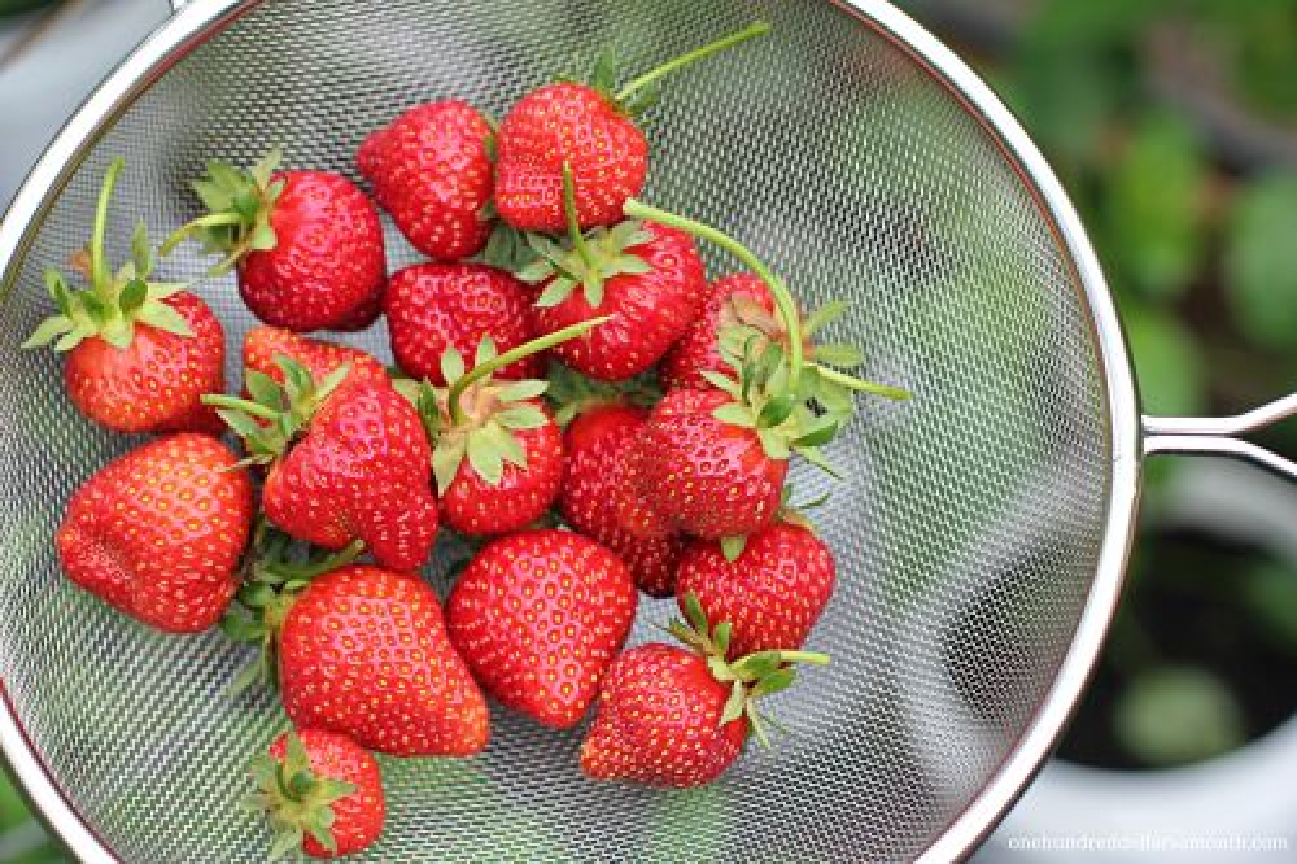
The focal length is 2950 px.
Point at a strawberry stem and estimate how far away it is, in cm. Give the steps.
Position in the image: (750, 263)
Opposite edges: (631, 198), (805, 361)
Size in the image = √((805 − 631)² + (361 − 198)²) = 238 px
Real size ≈ 4.5 cm
Distance from the camera = focal length × real size / size in the image = 2950 × 4.5 / 238 = 55.8 cm
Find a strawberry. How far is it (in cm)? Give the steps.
Position in the image: (133, 341)
Opposite edges: (99, 193), (182, 429)
Size in the image = √((182 − 99)² + (429 − 193)²) = 250 px
Real size ≈ 4.9 cm
Distance from the camera = focal length × real size / size in the image = 2950 × 4.9 / 250 = 57.8 cm
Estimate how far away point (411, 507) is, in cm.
57.0
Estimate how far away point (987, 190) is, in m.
0.62
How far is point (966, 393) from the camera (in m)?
0.62
